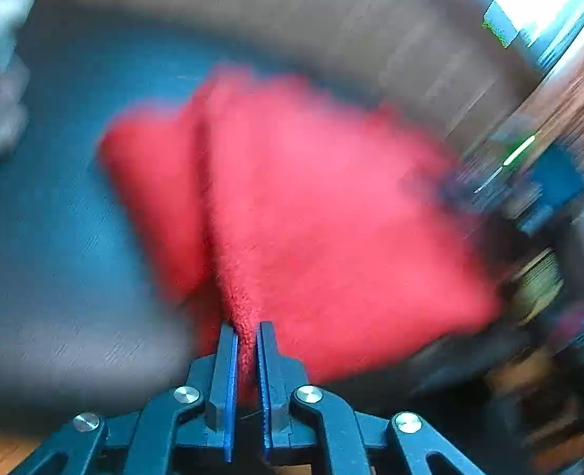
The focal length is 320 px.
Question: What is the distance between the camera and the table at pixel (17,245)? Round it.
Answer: Its depth is about 12 cm.

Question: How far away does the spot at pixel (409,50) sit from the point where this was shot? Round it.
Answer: Somewhere near 75 cm.

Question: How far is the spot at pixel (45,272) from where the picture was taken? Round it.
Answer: The spot at pixel (45,272) sits about 12 cm away.

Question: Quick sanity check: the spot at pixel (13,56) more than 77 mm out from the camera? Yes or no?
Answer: yes

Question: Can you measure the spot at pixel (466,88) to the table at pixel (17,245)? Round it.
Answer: The distance is about 115 cm.

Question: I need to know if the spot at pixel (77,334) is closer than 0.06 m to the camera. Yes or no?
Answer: no

